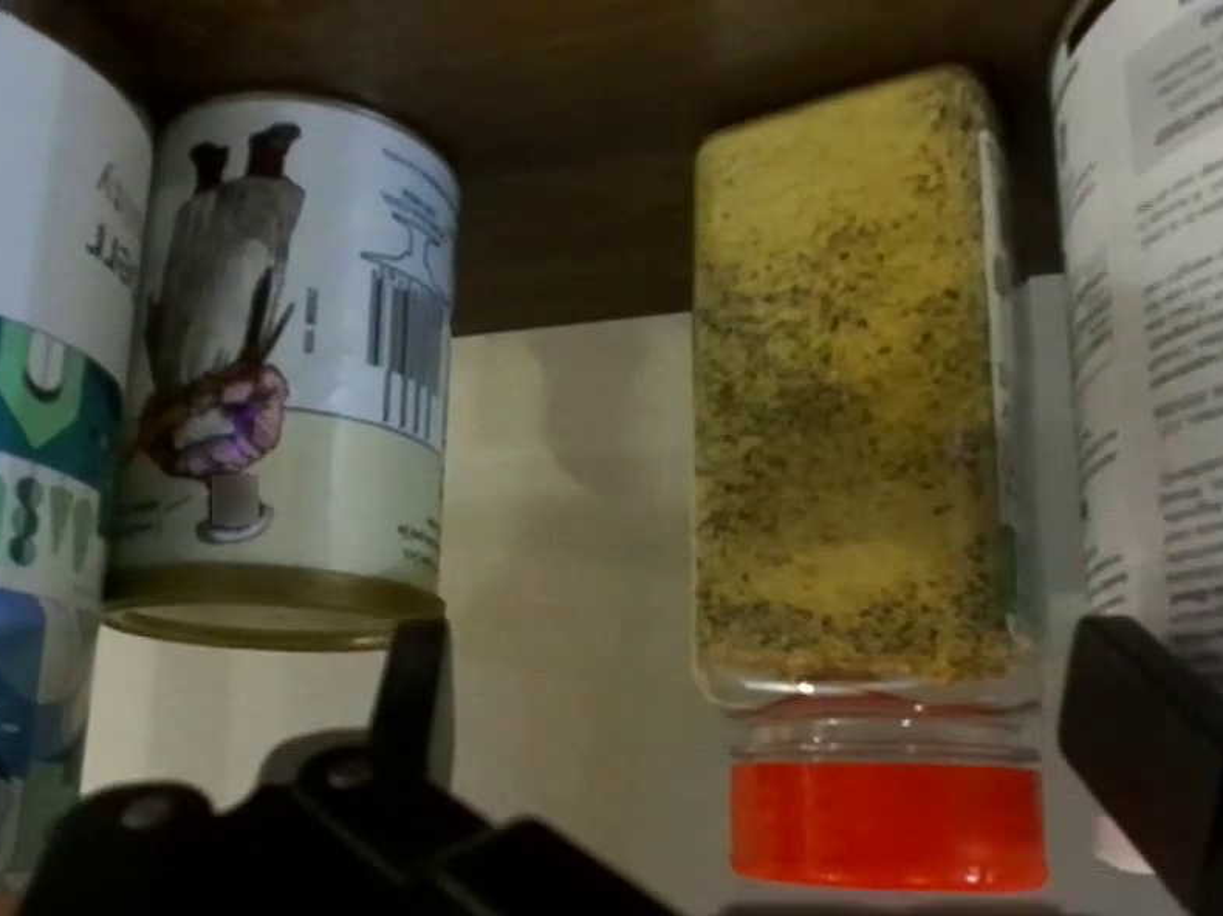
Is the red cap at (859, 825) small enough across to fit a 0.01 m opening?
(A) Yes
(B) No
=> (B) No
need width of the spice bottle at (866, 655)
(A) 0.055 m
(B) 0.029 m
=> (A) 0.055 m
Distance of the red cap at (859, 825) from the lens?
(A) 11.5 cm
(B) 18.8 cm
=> (B) 18.8 cm
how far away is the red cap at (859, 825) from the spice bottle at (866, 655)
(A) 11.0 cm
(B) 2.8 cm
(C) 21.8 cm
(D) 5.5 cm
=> (B) 2.8 cm
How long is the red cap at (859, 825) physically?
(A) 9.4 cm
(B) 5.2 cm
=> (B) 5.2 cm
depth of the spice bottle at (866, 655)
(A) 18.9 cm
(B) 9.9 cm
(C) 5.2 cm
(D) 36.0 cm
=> (A) 18.9 cm
